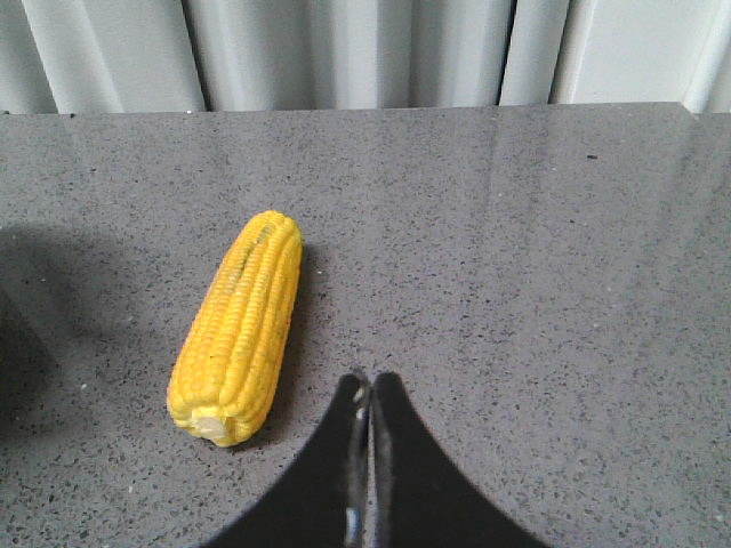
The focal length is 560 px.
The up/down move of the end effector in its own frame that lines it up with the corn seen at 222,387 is 7.0 centimetres down.
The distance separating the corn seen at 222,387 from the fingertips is 15.3 centimetres.
